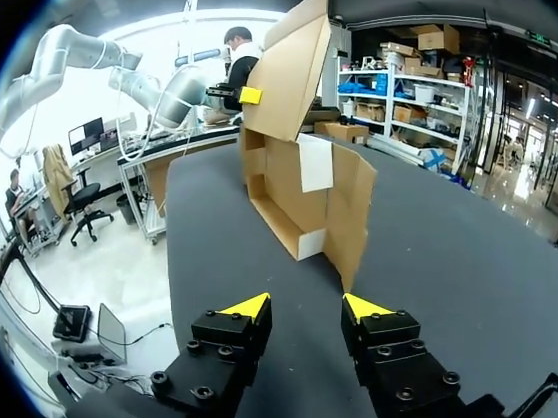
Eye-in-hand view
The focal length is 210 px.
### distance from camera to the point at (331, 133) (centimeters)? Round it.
216 centimetres

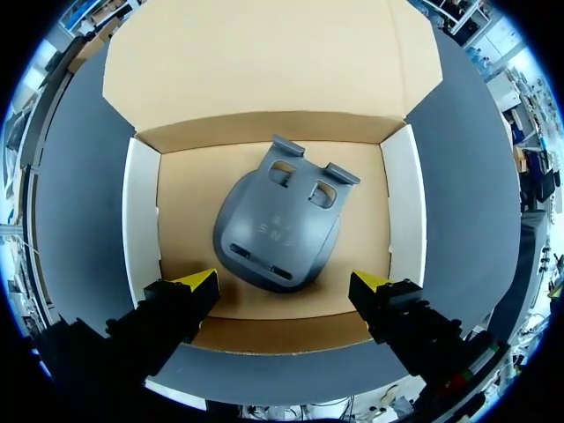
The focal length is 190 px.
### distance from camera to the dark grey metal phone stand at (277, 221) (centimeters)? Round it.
11 centimetres

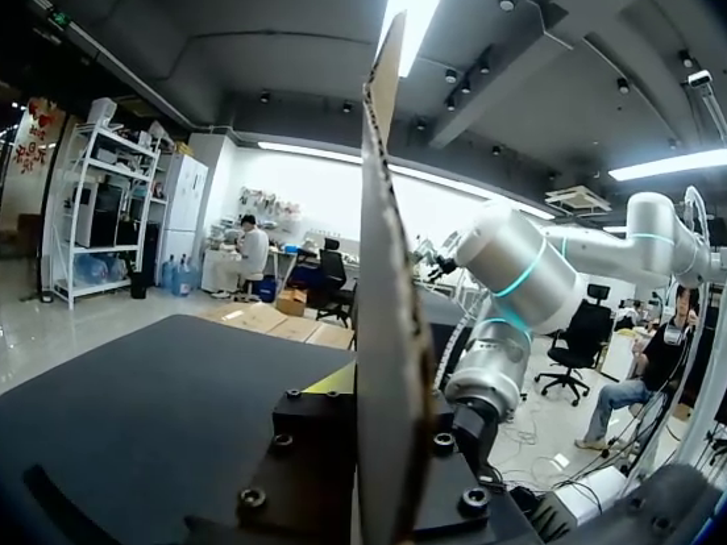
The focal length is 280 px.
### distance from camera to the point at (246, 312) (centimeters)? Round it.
145 centimetres

